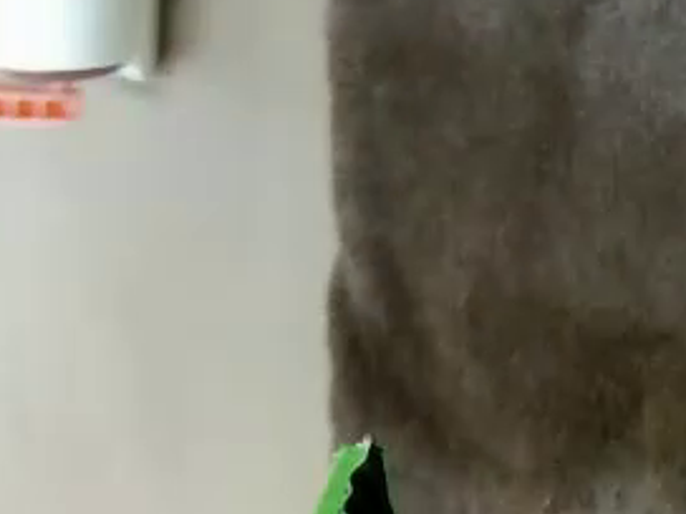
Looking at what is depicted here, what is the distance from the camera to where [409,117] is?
0.678 ft

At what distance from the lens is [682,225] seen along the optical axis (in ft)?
0.562

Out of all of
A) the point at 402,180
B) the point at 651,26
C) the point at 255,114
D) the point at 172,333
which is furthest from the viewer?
the point at 172,333

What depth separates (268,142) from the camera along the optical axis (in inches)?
10.03

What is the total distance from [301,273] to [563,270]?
0.089 metres

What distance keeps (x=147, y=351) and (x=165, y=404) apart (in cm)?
2.0

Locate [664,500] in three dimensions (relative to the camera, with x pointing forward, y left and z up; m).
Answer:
(0.183, -0.067, -0.053)

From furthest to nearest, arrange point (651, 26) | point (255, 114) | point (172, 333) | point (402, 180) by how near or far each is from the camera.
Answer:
point (172, 333) > point (255, 114) > point (402, 180) > point (651, 26)

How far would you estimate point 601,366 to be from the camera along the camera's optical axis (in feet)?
0.624

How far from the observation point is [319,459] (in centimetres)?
27.2

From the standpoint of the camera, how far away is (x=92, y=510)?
0.377m

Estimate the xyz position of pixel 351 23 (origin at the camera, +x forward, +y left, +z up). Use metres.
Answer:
(0.207, -0.001, 0.053)

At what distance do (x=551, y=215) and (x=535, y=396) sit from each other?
42mm

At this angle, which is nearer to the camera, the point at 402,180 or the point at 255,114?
the point at 402,180

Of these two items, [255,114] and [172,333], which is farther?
[172,333]

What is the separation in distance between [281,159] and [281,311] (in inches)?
1.75

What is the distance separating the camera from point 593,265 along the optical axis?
18.6 centimetres

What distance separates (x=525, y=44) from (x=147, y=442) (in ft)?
0.710

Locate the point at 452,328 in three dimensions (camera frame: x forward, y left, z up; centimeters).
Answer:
(21.3, -2.5, -1.7)

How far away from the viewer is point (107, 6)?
241 mm

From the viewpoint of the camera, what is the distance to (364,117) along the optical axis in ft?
0.699

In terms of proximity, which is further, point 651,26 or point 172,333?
point 172,333

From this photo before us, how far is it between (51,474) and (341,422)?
210 millimetres
